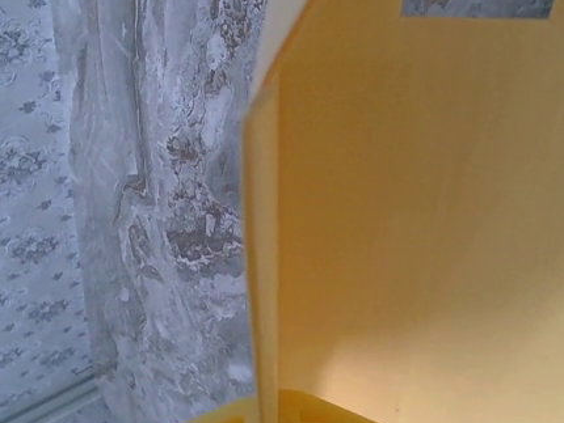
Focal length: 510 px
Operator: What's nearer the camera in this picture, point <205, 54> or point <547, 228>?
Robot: Depth-wise, of point <205, 54> and point <547, 228>, the nearer is point <547, 228>.
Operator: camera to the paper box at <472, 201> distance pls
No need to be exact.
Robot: In camera coordinates, the paper box at <472, 201> has a depth of 12 cm.
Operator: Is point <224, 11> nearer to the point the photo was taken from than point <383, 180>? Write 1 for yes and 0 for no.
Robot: 0
